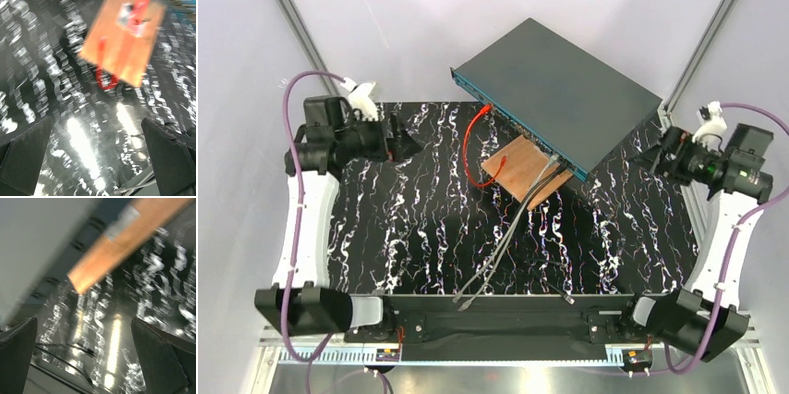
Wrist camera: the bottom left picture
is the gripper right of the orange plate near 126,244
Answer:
No
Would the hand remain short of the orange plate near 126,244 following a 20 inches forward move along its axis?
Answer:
No
